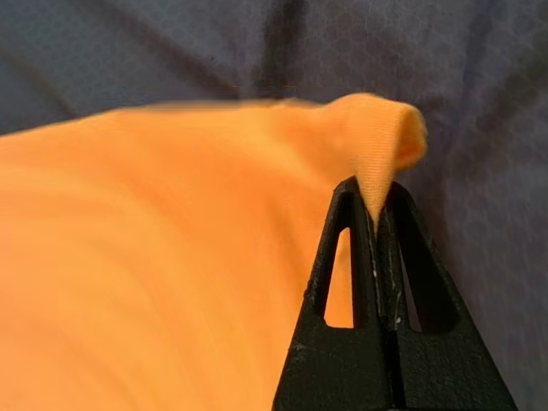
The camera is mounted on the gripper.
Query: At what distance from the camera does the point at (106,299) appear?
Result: 22.6 cm
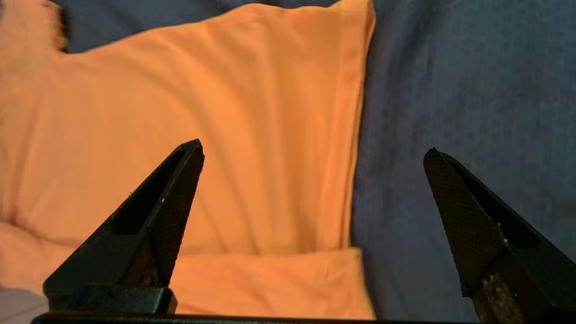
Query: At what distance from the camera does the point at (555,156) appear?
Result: 15.9 cm
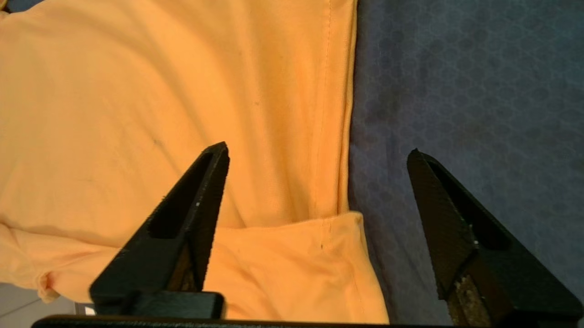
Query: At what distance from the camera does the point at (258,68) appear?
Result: 17.8 cm
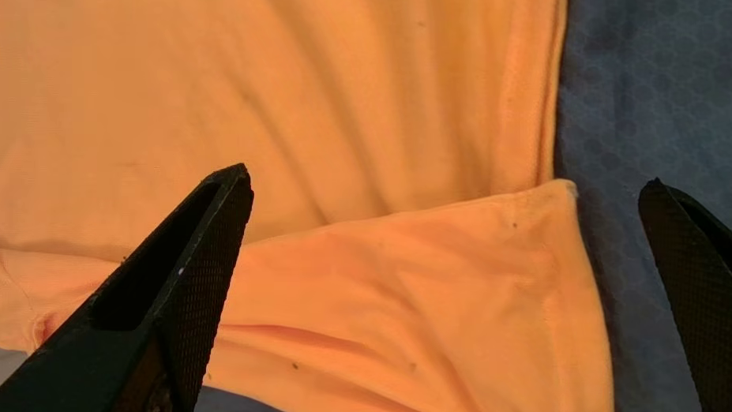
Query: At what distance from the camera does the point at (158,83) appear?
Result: 30.3 cm
